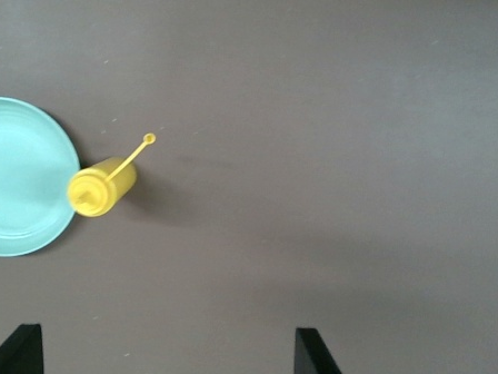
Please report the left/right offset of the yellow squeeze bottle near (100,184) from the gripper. 8.1cm to the left
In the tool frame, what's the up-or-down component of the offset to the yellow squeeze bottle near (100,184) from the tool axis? 2.8cm up
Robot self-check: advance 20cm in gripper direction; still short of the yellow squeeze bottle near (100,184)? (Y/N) Y
